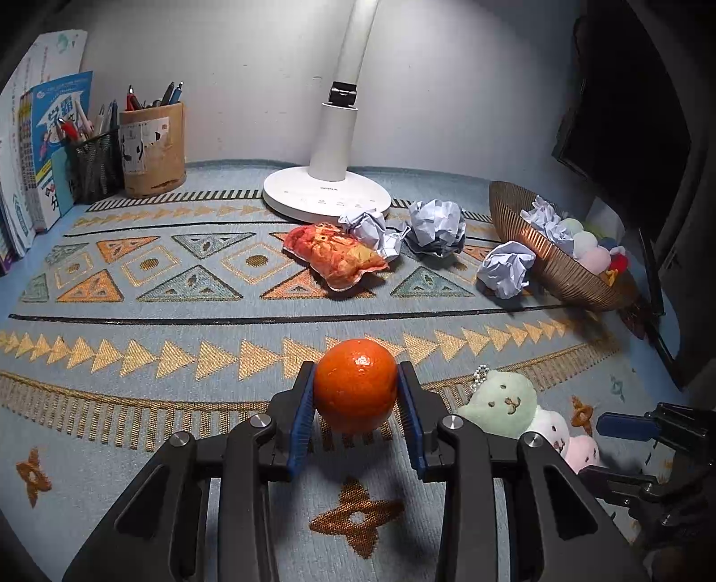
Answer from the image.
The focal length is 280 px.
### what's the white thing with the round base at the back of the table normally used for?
It's a desk lamp, used to light up a work area.

### what is distance of the surface at 351,232 to the camera
I need it in inches. Round it.
9 in

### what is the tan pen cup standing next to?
It's next to a black mesh holder full of pens.

### Along the viewing direction, how far away is the point at 179,314 in inches? Round it.
6 in

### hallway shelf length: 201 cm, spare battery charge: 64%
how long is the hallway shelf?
201 cm

### depth of the orange at 354,381
I need it in inches. Round it.
4 in

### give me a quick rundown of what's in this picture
A gripper holds an orange fruit over a patterned tablecloth, with crumpled paper, a tipped basket, plush toys, pen holders, books and a lamp base around it.

### Can you measure the point at 179,314 to the orange at 354,381 in inches? Round it.
5 in

